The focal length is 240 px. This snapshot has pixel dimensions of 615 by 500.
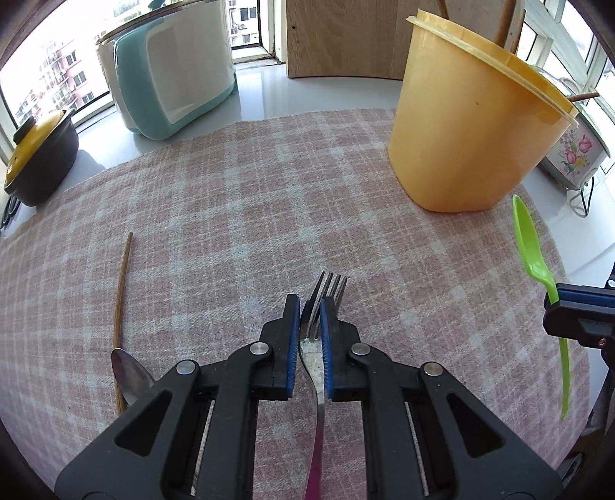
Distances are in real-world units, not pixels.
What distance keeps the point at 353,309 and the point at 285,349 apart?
0.071 metres

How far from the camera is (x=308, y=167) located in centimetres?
19.6

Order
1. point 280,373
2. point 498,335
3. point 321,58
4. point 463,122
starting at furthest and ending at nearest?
point 321,58
point 498,335
point 463,122
point 280,373

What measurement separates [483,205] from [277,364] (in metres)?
0.212

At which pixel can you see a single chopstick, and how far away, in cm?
[120,304], 13.0 cm

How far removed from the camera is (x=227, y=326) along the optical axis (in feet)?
0.436

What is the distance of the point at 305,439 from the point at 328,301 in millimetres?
87

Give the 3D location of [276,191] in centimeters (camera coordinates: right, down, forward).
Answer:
(-2.5, -4.0, 18.1)

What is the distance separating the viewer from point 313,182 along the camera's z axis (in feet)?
0.615

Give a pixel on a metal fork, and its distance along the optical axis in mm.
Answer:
(327, 287), 140 mm

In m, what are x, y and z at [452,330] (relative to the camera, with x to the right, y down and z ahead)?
(0.100, 0.061, 0.135)

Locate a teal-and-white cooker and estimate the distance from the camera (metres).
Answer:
(173, 73), 0.161 metres

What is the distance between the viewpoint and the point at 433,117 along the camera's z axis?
0.399 ft

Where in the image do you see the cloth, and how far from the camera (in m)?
(231, 215), 0.169 m

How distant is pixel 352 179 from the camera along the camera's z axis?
0.191 metres

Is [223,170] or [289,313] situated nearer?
[289,313]

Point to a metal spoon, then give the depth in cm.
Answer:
[129,371], 10.4 cm

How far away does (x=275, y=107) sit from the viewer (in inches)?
9.79

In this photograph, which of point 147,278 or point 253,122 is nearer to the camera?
point 147,278

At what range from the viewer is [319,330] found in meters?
0.128

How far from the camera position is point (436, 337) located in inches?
5.21

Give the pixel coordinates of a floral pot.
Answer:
(577, 150)

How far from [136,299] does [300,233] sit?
0.431 ft
